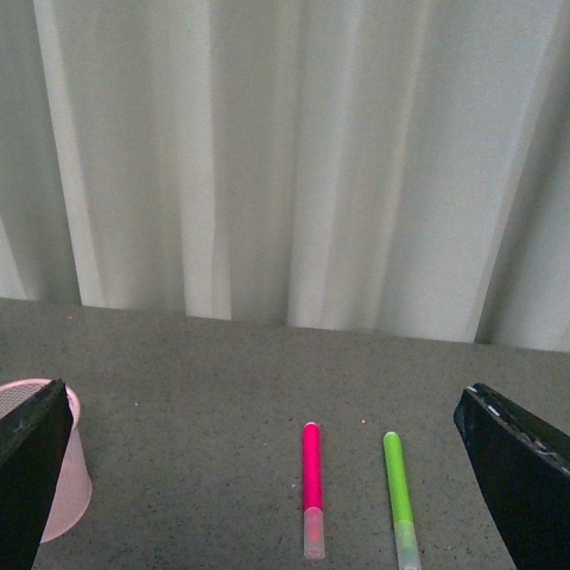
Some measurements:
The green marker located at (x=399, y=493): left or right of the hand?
right
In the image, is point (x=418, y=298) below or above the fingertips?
above
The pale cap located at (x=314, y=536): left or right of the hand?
right
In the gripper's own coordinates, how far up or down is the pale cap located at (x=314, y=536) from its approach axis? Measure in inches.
11.1 inches down
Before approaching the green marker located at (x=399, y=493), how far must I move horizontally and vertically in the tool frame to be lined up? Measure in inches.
5.7 inches right, 10.8 inches down
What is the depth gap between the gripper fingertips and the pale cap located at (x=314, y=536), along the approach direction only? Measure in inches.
5.8 inches
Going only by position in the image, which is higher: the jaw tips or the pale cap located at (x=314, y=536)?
the jaw tips
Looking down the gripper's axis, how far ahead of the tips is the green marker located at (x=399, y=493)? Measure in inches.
7.1 inches
